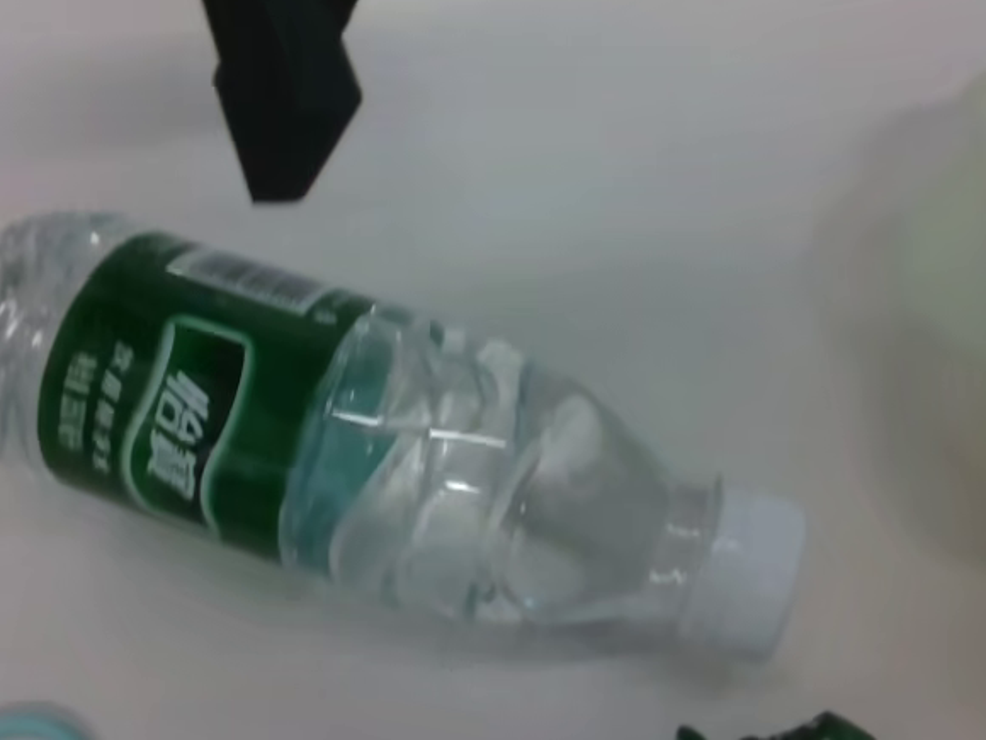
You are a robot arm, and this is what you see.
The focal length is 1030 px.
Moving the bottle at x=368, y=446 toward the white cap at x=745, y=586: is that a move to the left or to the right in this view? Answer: Right.
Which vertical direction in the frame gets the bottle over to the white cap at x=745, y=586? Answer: Down.
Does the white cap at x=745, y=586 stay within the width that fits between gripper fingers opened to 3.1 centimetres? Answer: Yep.
